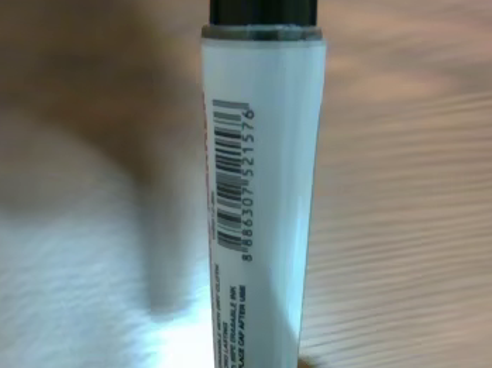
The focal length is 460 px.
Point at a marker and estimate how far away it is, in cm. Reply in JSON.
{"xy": [264, 47], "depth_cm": 5.6}
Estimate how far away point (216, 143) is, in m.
0.06
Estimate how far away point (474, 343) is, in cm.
20.5
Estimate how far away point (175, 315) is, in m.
0.15
